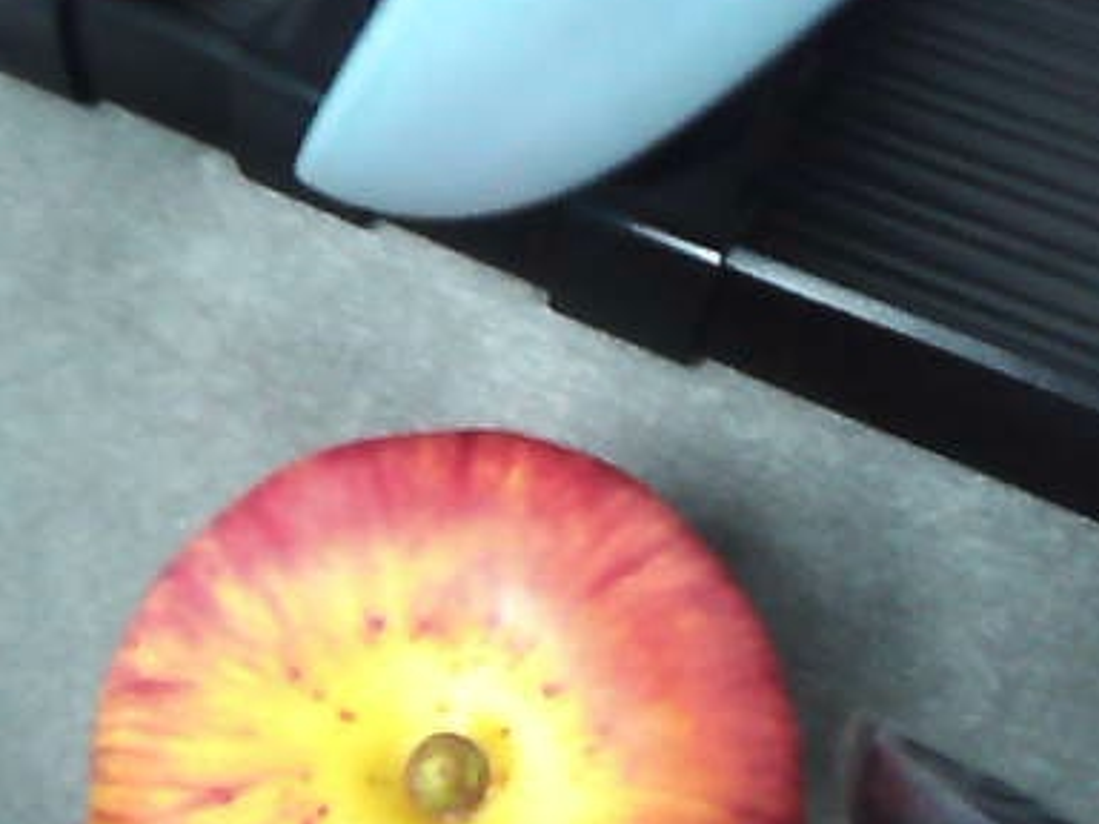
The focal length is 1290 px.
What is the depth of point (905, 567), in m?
0.17
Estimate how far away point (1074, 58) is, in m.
0.19
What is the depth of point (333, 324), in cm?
19.6
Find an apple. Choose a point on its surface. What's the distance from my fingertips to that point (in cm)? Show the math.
Where the fingertips would meet: pixel (407, 751), depth: about 13.4 cm
Apple: pixel (447, 793), depth: about 10.3 cm
Forward = object depth - fingertip depth = 10.3 - 13.4 = -3.1 cm
Right of the fingertips: about 0.3 cm
Down from the fingertips: about -0.3 cm
Distance = sqrt(forward^2 + right^2 + down^2) = sqrt((-3.1)^2 + 0.3^2 + (-0.3)^2) = 3.1 cm
